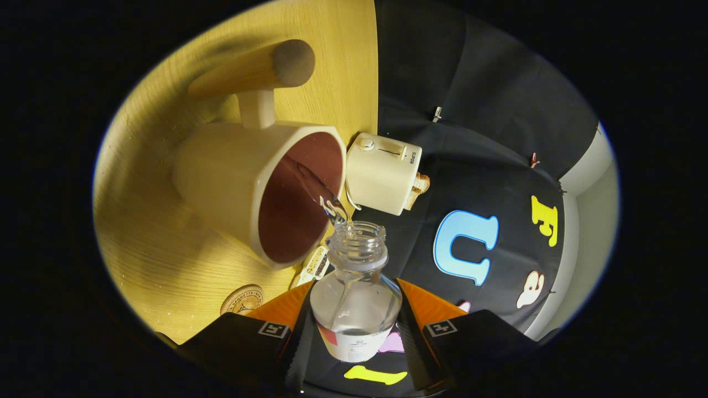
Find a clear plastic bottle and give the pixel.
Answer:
(355, 301)

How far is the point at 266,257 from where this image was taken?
6.2cm

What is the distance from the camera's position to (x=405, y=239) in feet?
2.14

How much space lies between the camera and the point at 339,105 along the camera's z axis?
0.31 meters

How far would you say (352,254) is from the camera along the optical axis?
0.306 feet

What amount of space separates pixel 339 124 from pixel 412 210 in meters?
0.50

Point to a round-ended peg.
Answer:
[260, 69]

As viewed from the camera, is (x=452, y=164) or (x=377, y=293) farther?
(x=452, y=164)

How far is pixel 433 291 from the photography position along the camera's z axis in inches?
21.69

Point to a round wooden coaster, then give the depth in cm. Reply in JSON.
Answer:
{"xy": [243, 299], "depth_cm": 19.0}

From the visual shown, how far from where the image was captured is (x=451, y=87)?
1.900 ft

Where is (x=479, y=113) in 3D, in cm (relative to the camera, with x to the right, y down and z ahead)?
(61.9, -54.2, 63.8)

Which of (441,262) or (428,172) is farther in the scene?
(428,172)

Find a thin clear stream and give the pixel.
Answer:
(331,209)

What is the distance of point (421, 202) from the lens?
28.31 inches

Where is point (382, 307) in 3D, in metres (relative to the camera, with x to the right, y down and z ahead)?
(0.015, 0.069, 0.092)

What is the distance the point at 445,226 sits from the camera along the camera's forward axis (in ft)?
2.16

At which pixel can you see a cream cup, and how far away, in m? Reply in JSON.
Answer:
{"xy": [232, 177], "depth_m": 0.045}

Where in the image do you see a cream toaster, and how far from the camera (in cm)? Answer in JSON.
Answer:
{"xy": [383, 172], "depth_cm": 38.6}

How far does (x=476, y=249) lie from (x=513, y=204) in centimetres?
37.4

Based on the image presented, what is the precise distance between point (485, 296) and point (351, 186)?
2.326 feet

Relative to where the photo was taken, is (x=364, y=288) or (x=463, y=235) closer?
(x=364, y=288)

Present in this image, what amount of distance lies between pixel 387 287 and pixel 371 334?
39 millimetres
